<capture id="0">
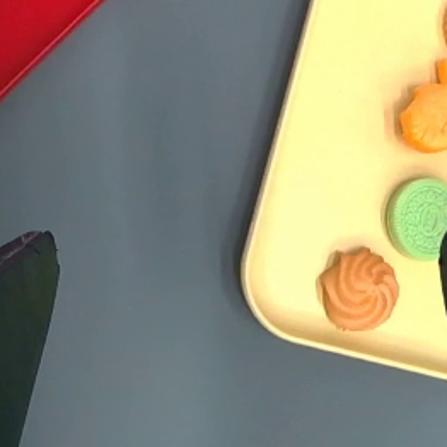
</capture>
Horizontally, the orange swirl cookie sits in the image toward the right.
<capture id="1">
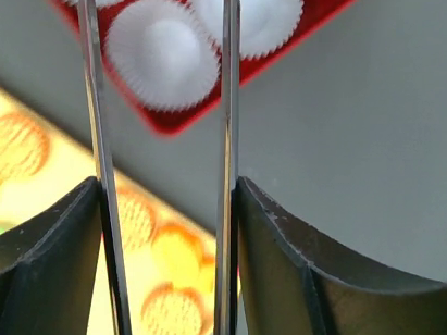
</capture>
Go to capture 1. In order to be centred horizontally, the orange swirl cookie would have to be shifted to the right.
